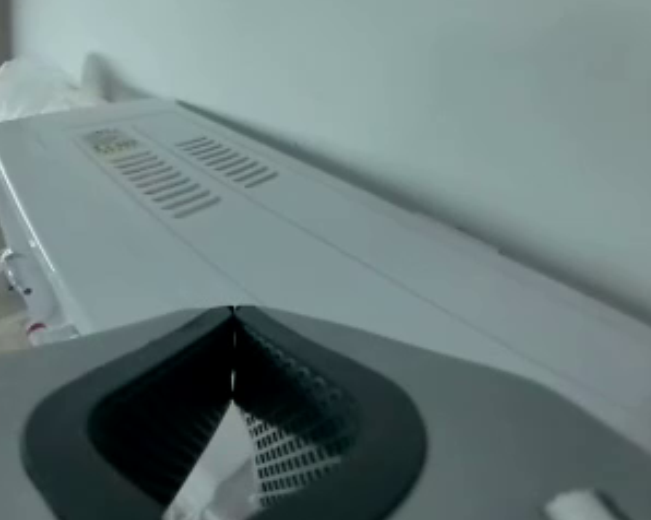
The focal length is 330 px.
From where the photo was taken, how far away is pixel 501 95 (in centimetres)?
25.0

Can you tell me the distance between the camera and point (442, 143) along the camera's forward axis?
294 mm

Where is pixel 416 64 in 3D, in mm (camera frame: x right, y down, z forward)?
(90, -167, 267)

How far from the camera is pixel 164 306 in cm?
17.0

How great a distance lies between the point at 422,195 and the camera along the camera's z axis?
328 millimetres

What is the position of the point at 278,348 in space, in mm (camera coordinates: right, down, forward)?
(-12, 24, 92)

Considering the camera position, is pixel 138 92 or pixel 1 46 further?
pixel 1 46

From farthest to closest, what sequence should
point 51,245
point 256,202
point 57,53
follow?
point 57,53 > point 256,202 > point 51,245

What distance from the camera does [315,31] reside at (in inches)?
11.43

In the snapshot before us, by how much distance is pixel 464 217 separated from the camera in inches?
12.54

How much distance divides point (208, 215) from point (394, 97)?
0.203 m

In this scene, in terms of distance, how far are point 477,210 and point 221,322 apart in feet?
0.907

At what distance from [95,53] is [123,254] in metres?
0.662

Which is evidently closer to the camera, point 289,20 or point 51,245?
point 51,245

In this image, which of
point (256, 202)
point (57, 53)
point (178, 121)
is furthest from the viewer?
point (57, 53)

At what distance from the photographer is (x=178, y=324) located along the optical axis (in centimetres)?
9.6

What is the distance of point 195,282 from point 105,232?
7.5 centimetres

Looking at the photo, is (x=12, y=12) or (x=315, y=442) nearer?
(x=315, y=442)

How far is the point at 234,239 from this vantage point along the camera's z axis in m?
0.228

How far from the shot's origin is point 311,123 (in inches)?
13.70

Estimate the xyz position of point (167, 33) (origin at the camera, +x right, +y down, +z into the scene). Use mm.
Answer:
(-236, -341, 387)

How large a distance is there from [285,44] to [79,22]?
632 millimetres

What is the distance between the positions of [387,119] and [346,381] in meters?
0.283
